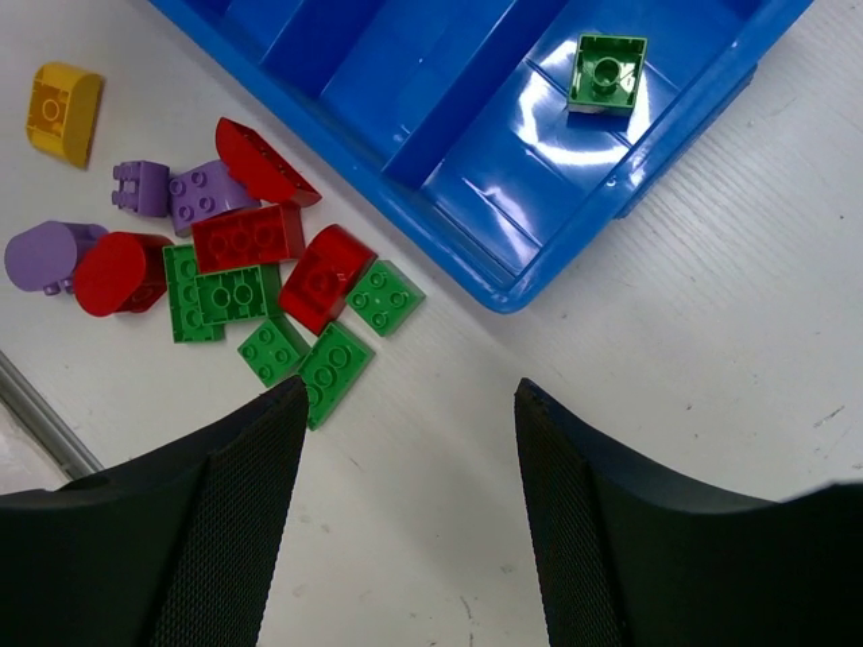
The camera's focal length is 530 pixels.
If the blue tray seen at (502, 182) were picked up and set down at the small square green brick seen at (274, 349), which way would it have moved across the image: left or right? Answer: Left
Assuming the gripper stays put, which way should the green lego seen at (384, 295) be moved to align with it? Answer left or right. Answer: Right
Assuming the blue tray seen at (502, 182) stays put, should the green lego seen at (384, 295) be carried down or up in the picture to reach it? Answer: Up
